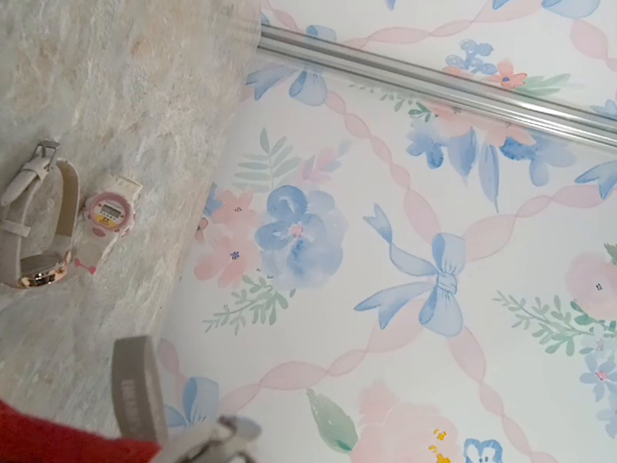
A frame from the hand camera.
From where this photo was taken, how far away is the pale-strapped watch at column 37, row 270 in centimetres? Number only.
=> 26.0
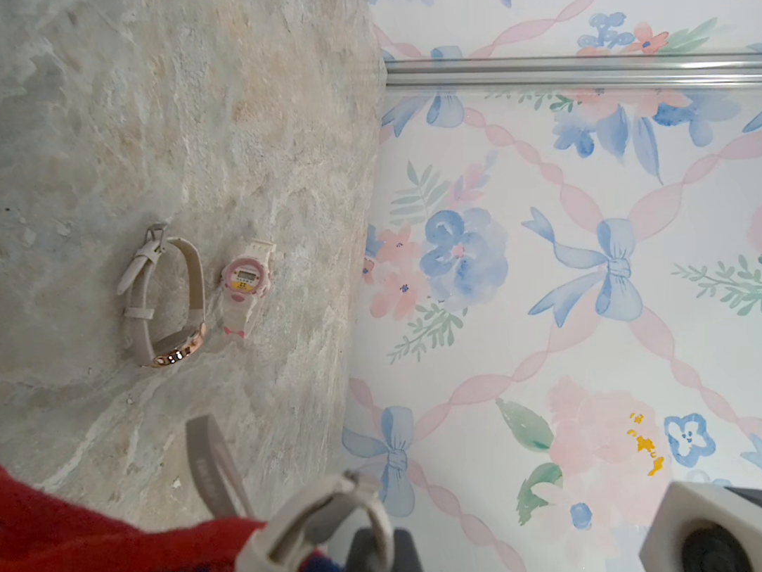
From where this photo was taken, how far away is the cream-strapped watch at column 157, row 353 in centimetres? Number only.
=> 24.7
